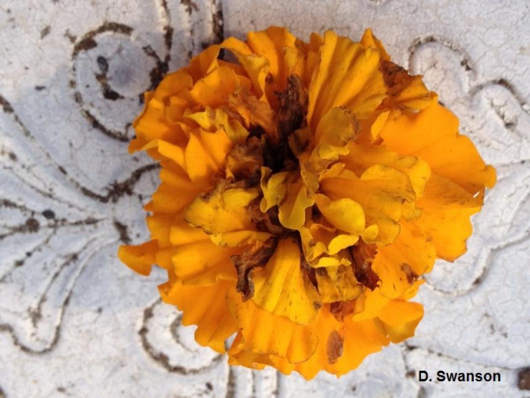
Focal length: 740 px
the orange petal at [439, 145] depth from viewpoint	16 centimetres
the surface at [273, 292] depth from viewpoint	16 centimetres
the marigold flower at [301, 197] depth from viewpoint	15 centimetres
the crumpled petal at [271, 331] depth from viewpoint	16 centimetres
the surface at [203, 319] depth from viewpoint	17 centimetres
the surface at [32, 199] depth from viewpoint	21 centimetres
